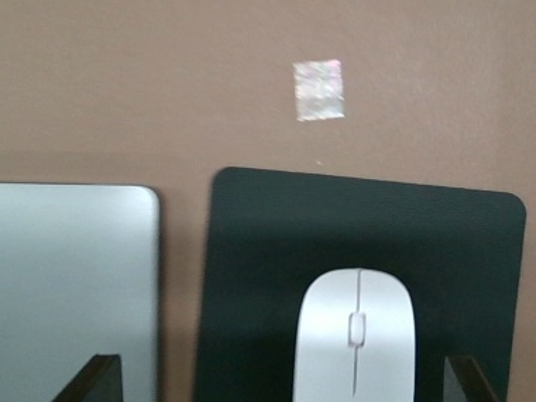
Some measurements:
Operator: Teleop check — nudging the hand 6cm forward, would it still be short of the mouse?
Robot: Yes
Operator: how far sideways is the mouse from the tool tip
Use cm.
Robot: right 2.8
